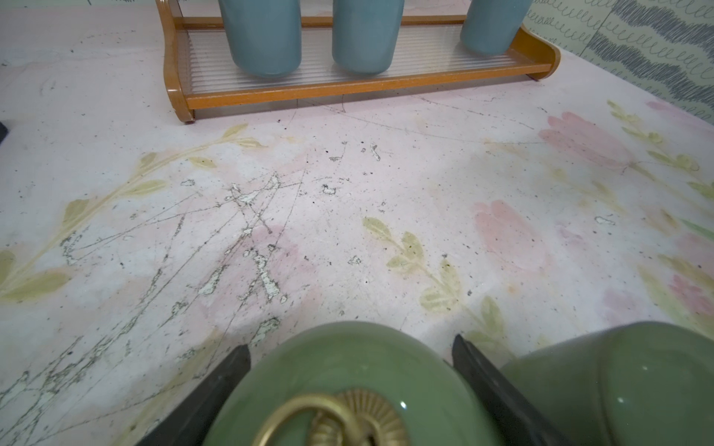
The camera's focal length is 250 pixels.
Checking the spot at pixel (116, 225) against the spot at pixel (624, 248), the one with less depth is the spot at pixel (116, 225).
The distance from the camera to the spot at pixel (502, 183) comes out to 24.2 centimeters.
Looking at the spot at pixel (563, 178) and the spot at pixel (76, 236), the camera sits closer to the spot at pixel (76, 236).
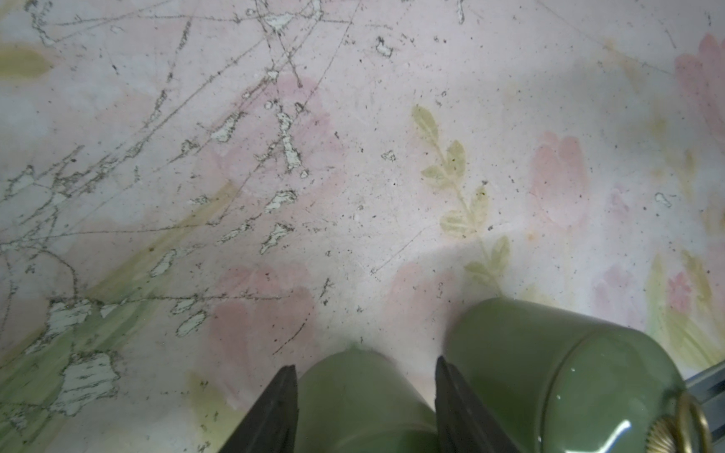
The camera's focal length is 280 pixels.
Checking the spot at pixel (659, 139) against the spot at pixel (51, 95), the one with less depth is the spot at pixel (51, 95).
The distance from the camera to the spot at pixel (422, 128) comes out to 17.9 centimeters.
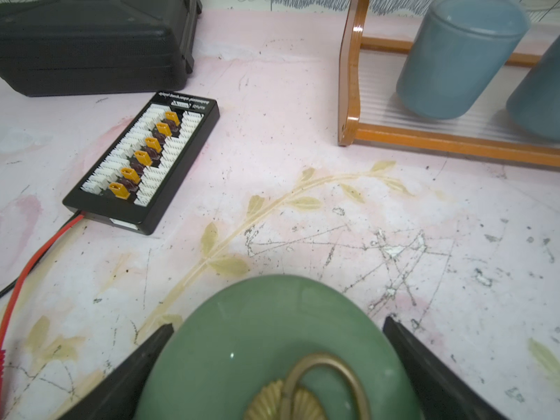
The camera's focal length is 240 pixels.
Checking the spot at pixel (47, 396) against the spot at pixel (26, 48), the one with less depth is the spot at pixel (47, 396).
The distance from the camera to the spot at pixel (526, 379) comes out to 14.2 centimeters.
